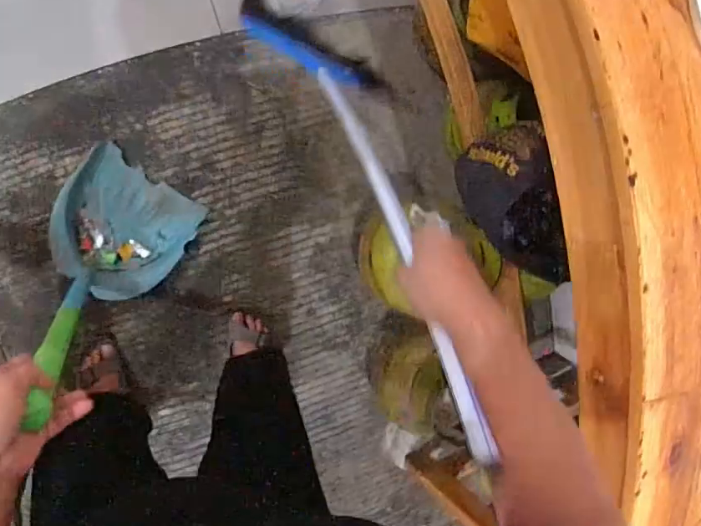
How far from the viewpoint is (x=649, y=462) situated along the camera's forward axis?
1.435 ft

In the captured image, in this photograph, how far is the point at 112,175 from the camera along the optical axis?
0.985m

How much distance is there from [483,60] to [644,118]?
710mm

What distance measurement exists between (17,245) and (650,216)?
1.100 m

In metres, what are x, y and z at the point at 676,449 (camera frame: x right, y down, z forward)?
(0.369, 0.184, 0.454)

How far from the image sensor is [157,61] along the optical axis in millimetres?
1002

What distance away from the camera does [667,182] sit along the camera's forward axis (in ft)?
1.309

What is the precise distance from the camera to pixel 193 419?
1103 millimetres

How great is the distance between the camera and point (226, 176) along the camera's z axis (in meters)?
1.081

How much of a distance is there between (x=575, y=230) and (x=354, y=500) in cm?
102.2

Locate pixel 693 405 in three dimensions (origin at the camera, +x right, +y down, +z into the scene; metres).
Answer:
(0.384, 0.136, 0.456)

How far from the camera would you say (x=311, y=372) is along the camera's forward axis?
1.198 m

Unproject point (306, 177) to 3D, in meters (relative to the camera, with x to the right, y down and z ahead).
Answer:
(-0.095, -0.193, 1.148)

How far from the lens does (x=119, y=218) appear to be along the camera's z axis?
993 millimetres

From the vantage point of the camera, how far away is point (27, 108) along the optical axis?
90.7 centimetres

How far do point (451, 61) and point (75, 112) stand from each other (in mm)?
786
